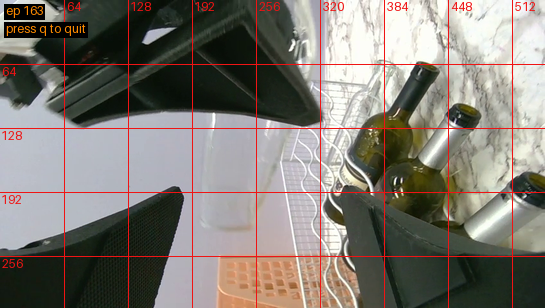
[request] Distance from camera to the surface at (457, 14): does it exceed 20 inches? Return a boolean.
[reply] False
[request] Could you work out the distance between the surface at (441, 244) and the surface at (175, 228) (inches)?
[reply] 4.6 inches
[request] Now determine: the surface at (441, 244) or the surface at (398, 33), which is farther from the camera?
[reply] The surface at (398, 33)
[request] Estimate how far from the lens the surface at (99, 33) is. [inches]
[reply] 4.4 inches
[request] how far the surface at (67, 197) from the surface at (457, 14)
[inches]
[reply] 31.9 inches
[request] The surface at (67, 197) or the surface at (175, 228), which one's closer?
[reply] The surface at (175, 228)
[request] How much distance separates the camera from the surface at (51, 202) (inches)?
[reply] 24.8 inches
